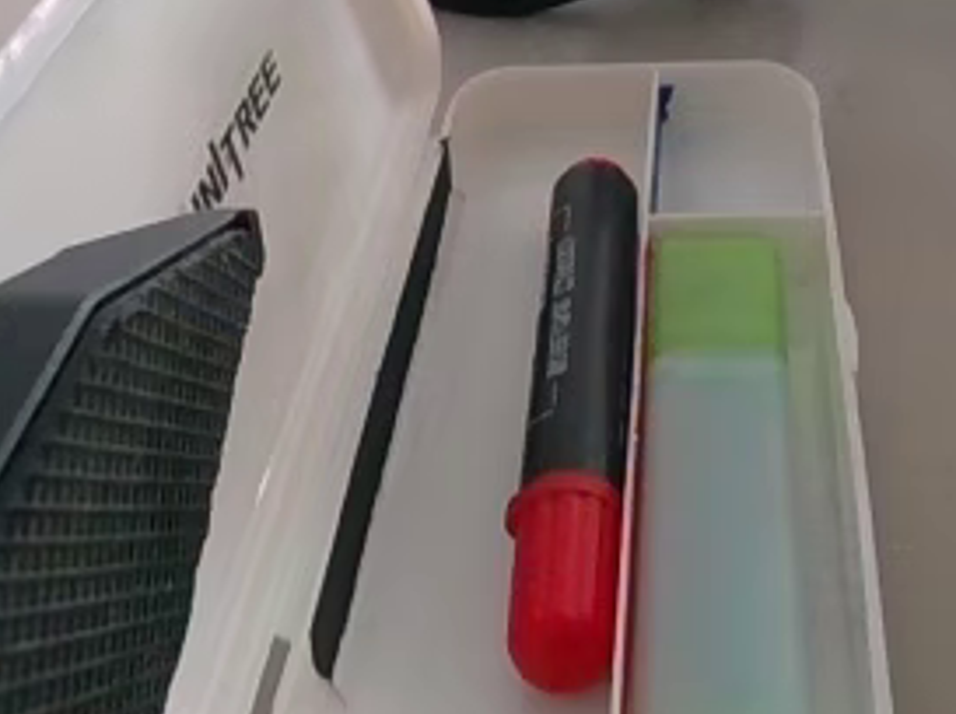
the red marker located at column 562, row 404 physical width = 1.8 cm
